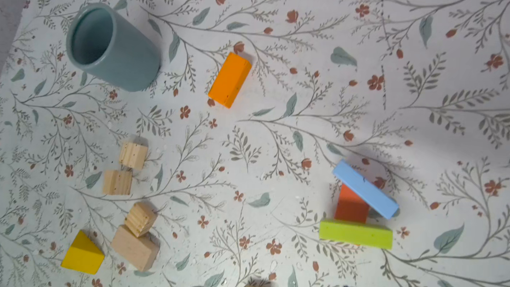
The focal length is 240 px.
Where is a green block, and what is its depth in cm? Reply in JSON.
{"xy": [337, 230], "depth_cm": 21.2}
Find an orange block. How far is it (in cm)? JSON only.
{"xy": [236, 67], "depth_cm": 29.0}
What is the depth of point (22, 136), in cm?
39.7
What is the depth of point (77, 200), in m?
0.351
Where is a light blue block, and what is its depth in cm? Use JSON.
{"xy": [351, 178], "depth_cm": 21.4}
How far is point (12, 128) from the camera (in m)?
0.405
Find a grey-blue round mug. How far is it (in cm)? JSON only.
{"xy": [111, 50], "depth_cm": 26.7}
